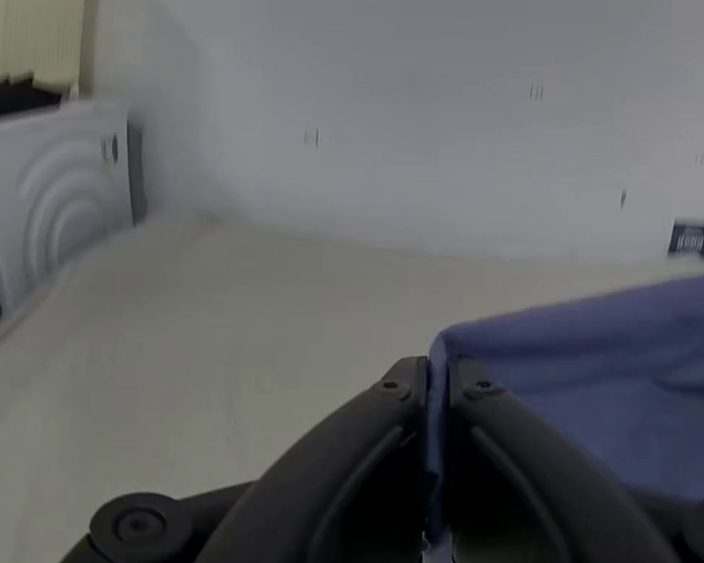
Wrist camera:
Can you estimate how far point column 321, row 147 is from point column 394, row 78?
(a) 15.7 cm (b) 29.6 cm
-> (b)
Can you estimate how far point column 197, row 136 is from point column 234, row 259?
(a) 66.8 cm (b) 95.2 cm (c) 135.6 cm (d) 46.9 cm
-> (d)
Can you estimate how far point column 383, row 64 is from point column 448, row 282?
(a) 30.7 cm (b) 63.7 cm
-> (b)
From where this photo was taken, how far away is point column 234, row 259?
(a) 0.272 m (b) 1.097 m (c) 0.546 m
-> (b)
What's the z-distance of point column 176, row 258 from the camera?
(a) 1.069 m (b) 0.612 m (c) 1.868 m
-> (a)
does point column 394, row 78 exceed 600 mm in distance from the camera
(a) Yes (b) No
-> (a)
